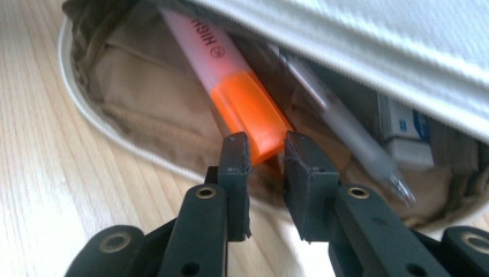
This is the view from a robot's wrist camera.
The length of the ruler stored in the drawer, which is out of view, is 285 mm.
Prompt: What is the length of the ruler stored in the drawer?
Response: The ruler stored in the drawer is 285 mm long.

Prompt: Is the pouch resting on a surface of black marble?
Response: No, the surface beneath the pouch is light-coloured with a wood grain.

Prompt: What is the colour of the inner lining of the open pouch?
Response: The inner lining of the pouch is beige-brown.

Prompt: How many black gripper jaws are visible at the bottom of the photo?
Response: Two jaws

Prompt: teleop here, will the orange cap at 248,106 fit between the pads at 3.1 centimetres open? Return a boolean.
Response: True

Prompt: Guess the length of the orange cap at 248,106. No need to be exact. Say it as you would aloud.
Response: Four centimetres.

Prompt: Estimate the real-world distance between the orange cap at 248,106 and the white eraser at 404,130. No need to be exact. Say it as you would aloud.
Response: Eight centimetres.

